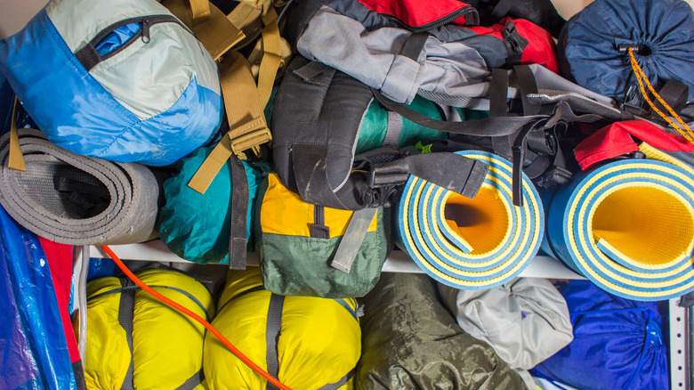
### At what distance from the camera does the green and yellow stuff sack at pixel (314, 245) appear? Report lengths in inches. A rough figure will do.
24 inches

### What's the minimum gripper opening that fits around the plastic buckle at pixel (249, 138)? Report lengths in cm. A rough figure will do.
5 centimetres

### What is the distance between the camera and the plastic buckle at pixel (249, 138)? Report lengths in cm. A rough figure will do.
59 centimetres

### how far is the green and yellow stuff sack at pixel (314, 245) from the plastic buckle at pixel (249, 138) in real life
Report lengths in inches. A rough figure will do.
6 inches

